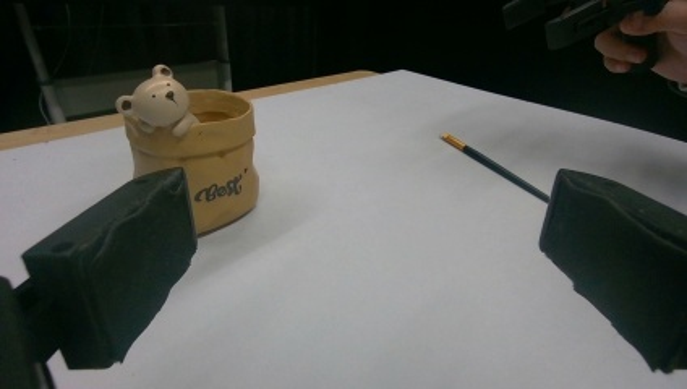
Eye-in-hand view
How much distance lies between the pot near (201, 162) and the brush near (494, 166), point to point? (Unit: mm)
280 millimetres

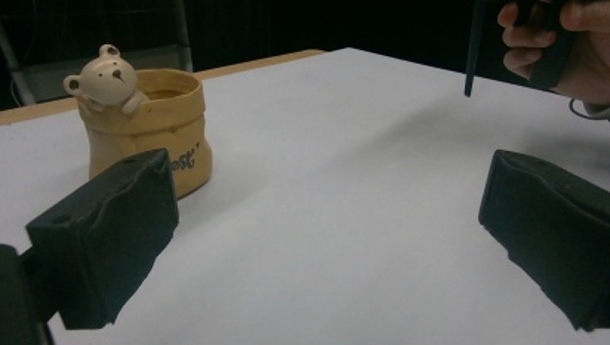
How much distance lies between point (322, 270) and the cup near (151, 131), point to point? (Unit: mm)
133 millimetres

